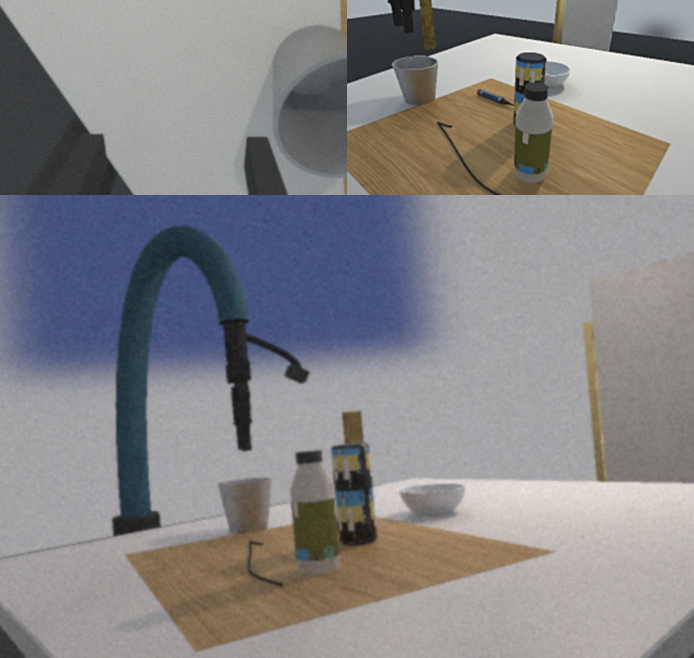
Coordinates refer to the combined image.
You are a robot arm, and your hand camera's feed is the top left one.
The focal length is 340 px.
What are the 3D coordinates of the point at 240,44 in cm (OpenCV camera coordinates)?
(5.3, -4.2, 26.8)

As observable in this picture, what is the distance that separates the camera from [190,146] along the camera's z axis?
0.324m

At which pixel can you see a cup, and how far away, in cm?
[343, 104], 25.8 cm

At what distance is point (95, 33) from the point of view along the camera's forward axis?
275 mm

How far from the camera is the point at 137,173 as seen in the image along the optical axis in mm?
347

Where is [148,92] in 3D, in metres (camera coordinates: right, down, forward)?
(-0.021, -0.005, 0.298)

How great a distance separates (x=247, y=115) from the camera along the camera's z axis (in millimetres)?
301

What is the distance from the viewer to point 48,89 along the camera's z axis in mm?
1062

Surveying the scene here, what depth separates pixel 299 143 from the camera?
0.233 metres

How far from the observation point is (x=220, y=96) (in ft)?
0.965

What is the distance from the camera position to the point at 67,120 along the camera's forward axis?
1.113 meters
